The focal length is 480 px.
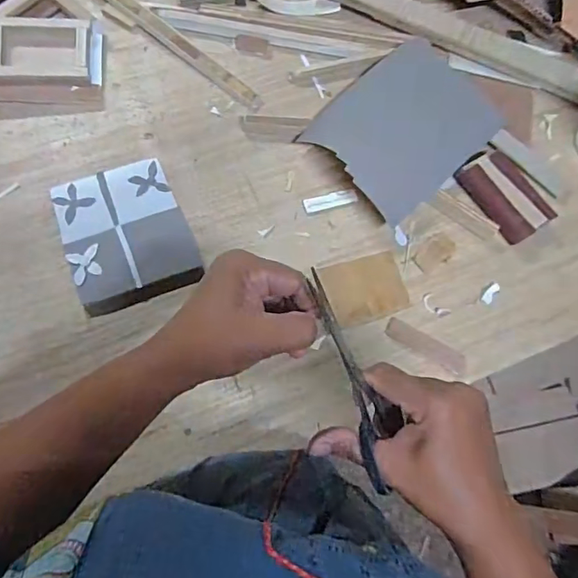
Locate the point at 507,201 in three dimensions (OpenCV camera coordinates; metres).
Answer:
(0.243, -0.103, 0.563)

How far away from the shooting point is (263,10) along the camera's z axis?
60.4 centimetres

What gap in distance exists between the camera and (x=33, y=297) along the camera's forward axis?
46.5 centimetres

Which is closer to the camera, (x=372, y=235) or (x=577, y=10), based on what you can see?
(x=372, y=235)

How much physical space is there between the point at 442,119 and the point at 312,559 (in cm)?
50.0

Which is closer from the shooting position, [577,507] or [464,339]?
[464,339]

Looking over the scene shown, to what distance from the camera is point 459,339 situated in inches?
20.81

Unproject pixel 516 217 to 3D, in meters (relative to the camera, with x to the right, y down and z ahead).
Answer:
(0.250, -0.085, 0.560)

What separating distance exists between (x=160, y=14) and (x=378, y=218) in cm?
38.4

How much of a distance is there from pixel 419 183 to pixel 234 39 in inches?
11.92

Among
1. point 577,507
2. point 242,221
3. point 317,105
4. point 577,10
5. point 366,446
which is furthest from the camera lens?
point 577,507

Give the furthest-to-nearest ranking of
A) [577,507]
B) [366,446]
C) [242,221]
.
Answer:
1. [577,507]
2. [242,221]
3. [366,446]

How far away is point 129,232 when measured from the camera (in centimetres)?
49.1

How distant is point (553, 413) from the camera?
1.334 metres

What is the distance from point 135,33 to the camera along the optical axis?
0.576m

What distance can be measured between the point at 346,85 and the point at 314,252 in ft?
0.745

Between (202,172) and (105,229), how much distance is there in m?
0.129

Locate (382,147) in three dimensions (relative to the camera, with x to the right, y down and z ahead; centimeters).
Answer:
(11.0, -17.3, 57.6)

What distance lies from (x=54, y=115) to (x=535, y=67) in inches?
24.01

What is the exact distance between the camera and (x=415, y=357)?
51.4cm

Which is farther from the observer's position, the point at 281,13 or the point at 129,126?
the point at 281,13

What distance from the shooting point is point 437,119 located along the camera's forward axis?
58.7cm

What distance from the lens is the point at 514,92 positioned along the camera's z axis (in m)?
0.619
